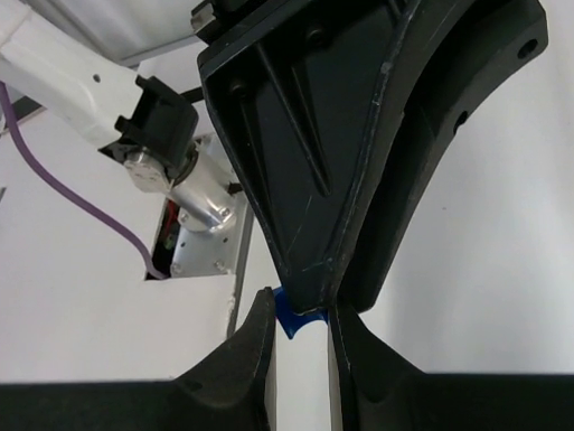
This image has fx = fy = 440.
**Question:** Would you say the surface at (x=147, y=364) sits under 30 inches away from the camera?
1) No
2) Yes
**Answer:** 2) Yes

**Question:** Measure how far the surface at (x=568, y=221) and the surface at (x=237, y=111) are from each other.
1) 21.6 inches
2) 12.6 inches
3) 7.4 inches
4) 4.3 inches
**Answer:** 2) 12.6 inches

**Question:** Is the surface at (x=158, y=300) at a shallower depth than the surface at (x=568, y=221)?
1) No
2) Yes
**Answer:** 1) No

